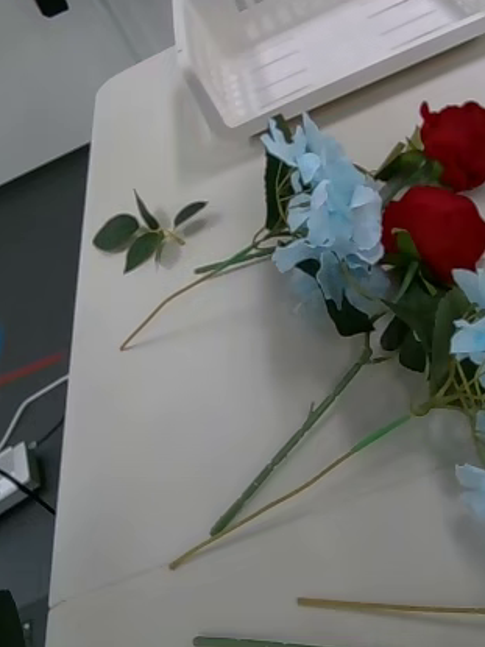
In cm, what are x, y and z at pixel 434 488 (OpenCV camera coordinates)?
(12.2, 10.5, 38.5)

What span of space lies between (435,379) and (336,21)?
624 mm

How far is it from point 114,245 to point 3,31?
188.5cm

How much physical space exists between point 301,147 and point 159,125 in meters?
0.459

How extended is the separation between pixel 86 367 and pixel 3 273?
1839 millimetres

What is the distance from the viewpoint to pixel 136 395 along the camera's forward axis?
546 mm

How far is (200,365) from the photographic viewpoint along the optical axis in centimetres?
53.6

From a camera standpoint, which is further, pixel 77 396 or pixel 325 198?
pixel 77 396

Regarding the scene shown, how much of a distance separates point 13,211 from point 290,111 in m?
2.117

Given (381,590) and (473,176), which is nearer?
(381,590)

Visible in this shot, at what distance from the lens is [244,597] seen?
15.54 inches

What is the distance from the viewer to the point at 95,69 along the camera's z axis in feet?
7.668

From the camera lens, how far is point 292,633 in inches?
14.53

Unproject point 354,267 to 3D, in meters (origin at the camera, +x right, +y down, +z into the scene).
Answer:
(0.083, -0.042, 0.447)

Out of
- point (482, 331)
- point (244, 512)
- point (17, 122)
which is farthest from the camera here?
point (17, 122)

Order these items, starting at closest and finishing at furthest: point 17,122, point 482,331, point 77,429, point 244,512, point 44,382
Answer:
point 482,331
point 244,512
point 77,429
point 44,382
point 17,122

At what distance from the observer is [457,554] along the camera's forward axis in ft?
1.168

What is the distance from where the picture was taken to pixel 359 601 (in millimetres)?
364

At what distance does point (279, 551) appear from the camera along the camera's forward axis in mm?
404

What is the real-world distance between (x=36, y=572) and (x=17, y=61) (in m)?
1.773

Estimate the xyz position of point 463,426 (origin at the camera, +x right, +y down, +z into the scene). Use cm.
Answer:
(14.7, 6.8, 40.2)

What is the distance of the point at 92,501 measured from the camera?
1.624ft
